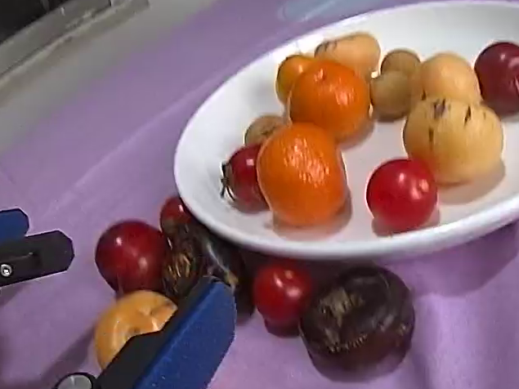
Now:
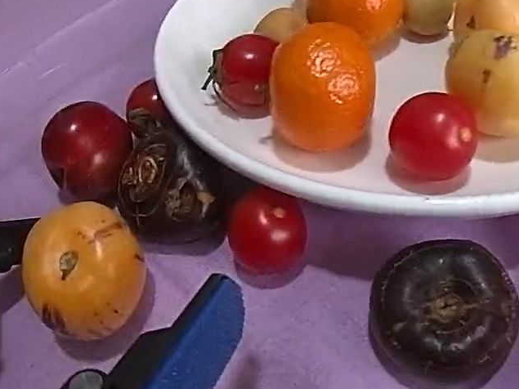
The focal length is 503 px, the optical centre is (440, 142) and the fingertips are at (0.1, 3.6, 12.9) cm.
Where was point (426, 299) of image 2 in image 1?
[409, 316]
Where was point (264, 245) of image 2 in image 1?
[283, 302]
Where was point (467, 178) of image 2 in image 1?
[437, 220]
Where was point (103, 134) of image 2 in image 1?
[144, 242]
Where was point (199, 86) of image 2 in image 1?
[216, 194]
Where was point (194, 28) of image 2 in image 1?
[205, 147]
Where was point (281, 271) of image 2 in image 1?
[299, 319]
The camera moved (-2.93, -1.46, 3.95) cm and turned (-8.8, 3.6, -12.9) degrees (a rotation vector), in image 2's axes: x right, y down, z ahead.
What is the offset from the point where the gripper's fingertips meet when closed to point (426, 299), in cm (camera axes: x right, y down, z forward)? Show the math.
In image 1: (409, 316)
Lens distortion: small
Without the rotation = (409, 316) rotated by (8.8, -3.6, 12.9) degrees = (351, 221)
Shift in y = 221 - 299 = -78 px
Pixels from centre = 221 - 142 = 79 px
Depth = (focal length × move down - pixels from centre × move ahead) / shift = (503 × (-1.46) - 79 × 3.95) / (-78) = (-734.38 - 312.05) / (-78) = -1046.43 / (-78) = 13.4 cm
Right of the camera ≈ -0.4 cm
Down from the camera ≈ 4.4 cm
From the fingertips = (right, down, depth) - fingertips = (-0.4, 4.4, 13.4) - (0.1, 3.6, 12.9) = (-0.5, 0.8, 0.5) cm
Between the fingers? yes
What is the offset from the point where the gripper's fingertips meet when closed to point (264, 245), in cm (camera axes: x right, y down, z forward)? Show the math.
In image 1: (283, 302)
Lens distortion: significant, but it mostly cancels in the depth
Without the rotation = (283, 302) rotated by (8.8, -3.6, 12.9) degrees = (230, 182)
Shift in y = 182 - 245 = -63 px
Pixels from centre = 182 - 142 = 40 px
Depth = (focal length × move down - pixels from centre × move ahead) / shift = (503 × (-1.46) - 40 × 3.95) / (-63) = (-734.38 - 158) / (-63) = -892.38 / (-63) = 14.2 cm
Right of the camera ≈ -5.3 cm
Down from the camera ≈ 3.1 cm
From the fingertips = (right, down, depth) - fingertips = (-5.3, 3.1, 14.2) - (0.1, 3.6, 12.9) = (-5.4, -0.5, 1.3) cm
Between the fingers? no
